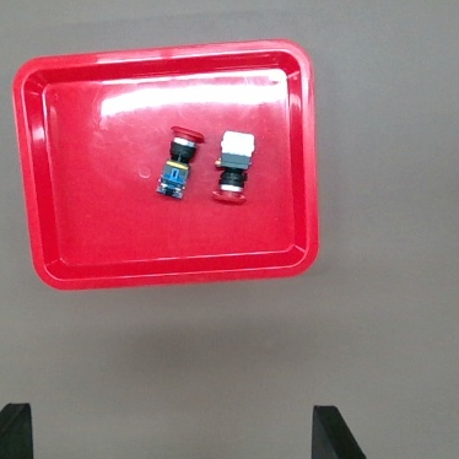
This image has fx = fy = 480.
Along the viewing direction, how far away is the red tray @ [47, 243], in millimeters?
Roughly 559 mm
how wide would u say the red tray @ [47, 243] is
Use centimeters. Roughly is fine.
Roughly 33 cm
